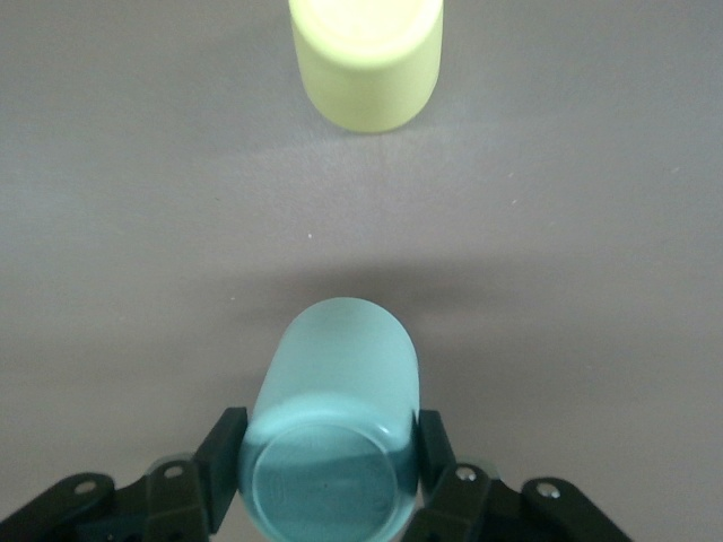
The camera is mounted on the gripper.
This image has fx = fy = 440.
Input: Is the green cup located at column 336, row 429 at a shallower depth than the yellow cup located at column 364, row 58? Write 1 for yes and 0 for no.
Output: 1
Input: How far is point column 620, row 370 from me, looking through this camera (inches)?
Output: 9.8
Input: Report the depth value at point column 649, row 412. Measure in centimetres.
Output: 25.1
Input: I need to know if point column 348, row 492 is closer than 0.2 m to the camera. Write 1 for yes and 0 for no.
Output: 1
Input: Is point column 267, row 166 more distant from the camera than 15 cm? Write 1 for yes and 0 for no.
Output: 1
